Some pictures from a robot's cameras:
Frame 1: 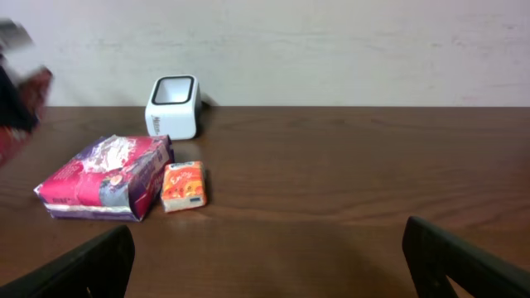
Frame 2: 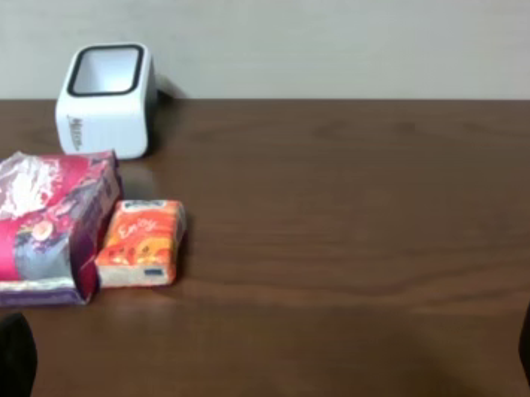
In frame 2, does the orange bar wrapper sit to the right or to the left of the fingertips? left
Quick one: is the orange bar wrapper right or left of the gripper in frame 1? left
